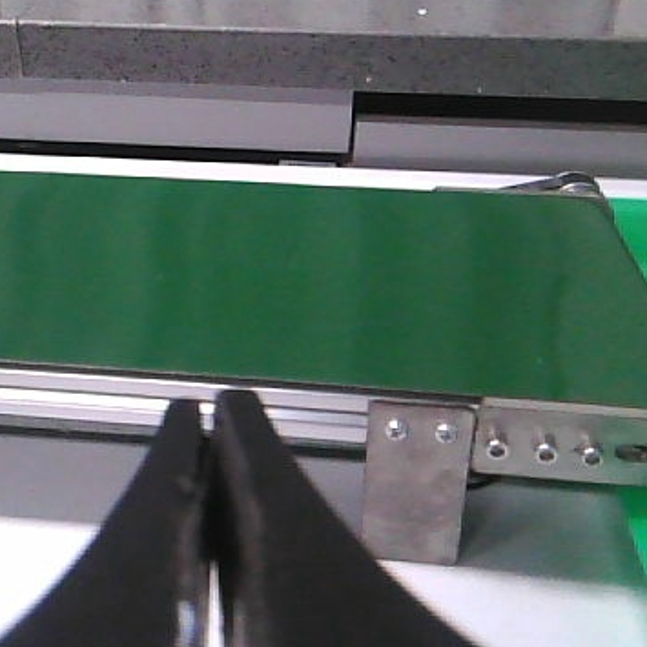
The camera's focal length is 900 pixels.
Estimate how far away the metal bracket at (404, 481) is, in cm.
29.7
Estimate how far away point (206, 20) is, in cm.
59.0
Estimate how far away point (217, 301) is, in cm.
34.3
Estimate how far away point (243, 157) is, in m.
0.63
